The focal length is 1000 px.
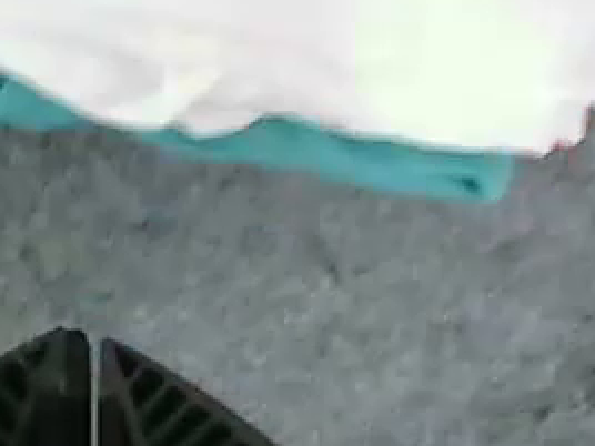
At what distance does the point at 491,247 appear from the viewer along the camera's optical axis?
0.27m

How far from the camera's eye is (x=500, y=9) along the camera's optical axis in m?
0.18

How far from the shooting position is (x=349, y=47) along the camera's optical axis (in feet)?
0.59

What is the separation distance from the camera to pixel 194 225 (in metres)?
0.25

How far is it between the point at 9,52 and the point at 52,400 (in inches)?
3.19

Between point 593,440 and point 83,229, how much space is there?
0.516 feet

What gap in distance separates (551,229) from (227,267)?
86mm

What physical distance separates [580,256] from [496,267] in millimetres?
23

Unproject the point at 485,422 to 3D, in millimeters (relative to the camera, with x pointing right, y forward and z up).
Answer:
(51, 287, -55)

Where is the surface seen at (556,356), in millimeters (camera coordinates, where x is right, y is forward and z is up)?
(69, 285, -36)

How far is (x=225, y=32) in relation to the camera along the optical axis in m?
0.17

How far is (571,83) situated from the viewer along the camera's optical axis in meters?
0.18

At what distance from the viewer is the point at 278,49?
0.18 metres

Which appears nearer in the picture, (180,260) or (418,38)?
(418,38)

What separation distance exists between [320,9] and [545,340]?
143 mm

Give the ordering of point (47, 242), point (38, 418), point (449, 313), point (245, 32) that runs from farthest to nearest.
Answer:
point (449, 313), point (47, 242), point (245, 32), point (38, 418)

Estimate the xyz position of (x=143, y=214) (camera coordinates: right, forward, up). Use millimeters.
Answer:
(-38, 244, 2)

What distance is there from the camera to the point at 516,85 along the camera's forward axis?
18.2cm

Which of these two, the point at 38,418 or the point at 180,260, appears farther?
the point at 180,260

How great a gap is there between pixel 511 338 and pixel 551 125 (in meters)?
0.10

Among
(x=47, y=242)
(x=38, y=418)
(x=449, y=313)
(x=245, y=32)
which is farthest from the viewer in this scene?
(x=449, y=313)

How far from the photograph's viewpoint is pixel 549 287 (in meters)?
0.28
